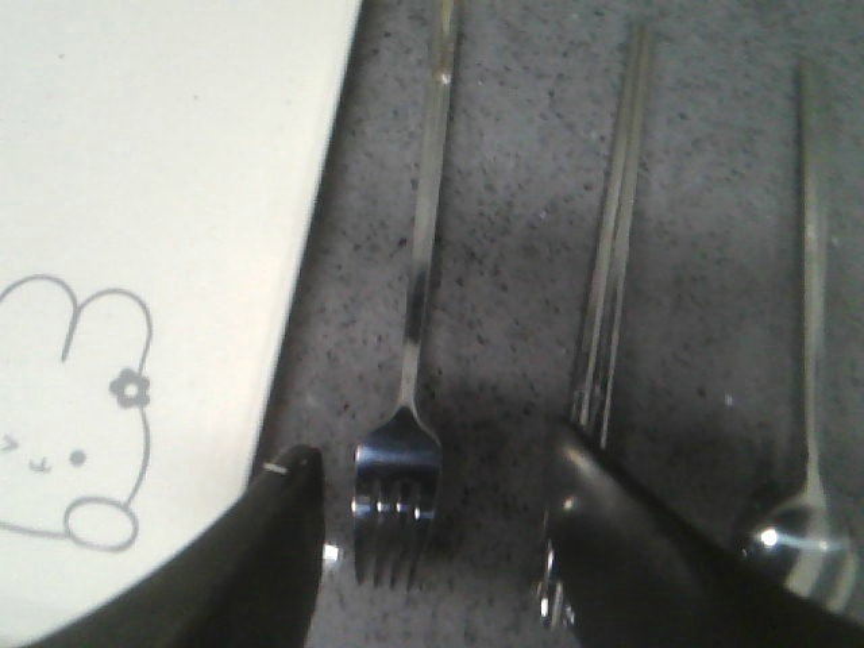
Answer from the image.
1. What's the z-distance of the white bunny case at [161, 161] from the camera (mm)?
206
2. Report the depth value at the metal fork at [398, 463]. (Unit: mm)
193
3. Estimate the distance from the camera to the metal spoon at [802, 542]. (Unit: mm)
205
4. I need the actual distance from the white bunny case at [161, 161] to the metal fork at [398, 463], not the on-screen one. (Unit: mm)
117
